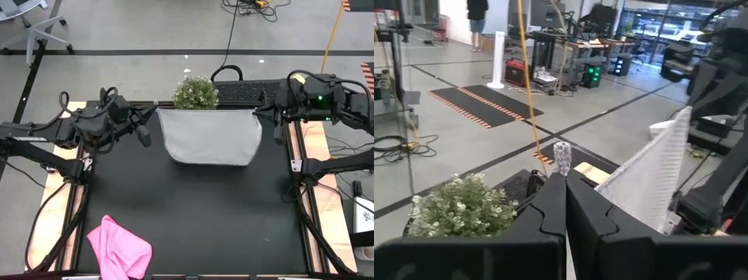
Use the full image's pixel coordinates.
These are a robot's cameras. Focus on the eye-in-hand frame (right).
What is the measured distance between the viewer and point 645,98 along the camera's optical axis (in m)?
5.043

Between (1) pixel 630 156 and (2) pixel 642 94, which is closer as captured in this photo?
(1) pixel 630 156

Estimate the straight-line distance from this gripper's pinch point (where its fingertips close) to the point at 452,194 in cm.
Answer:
34.0

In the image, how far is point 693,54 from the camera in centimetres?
38.8

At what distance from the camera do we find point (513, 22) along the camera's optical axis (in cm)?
487.8

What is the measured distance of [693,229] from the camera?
0.645 meters

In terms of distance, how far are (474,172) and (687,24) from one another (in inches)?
191.06

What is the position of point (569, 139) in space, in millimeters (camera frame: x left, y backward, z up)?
(-99, -2987, 4)

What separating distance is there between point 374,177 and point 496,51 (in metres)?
2.867

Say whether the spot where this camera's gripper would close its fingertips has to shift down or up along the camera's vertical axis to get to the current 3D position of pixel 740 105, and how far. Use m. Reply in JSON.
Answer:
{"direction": "up", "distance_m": 0.066}

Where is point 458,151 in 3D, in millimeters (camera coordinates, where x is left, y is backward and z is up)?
(978, -2332, -115)

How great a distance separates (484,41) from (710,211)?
5.893m

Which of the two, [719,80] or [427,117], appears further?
[427,117]

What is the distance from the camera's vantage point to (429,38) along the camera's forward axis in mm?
5621

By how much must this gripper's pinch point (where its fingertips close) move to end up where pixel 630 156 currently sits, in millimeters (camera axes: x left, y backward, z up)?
(-765, -2755, -166)

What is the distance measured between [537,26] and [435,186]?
339.3 cm

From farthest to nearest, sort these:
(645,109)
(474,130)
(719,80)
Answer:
(645,109) > (474,130) > (719,80)

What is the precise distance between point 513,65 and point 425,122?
6.790 ft

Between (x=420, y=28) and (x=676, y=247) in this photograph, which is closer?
(x=676, y=247)

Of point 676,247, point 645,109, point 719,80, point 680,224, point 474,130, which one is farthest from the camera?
point 645,109

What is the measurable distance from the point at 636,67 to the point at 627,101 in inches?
50.36

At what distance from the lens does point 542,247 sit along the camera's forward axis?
35mm

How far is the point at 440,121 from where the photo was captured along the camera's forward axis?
2.792 meters

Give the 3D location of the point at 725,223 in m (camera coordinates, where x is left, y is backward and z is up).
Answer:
(-0.657, -1.052, -0.336)

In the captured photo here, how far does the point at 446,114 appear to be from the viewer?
2.980 metres

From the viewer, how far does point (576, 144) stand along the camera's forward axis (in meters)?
2.891

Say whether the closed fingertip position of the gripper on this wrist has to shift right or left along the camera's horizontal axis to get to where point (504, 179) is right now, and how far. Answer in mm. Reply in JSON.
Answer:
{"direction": "left", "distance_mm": 483}
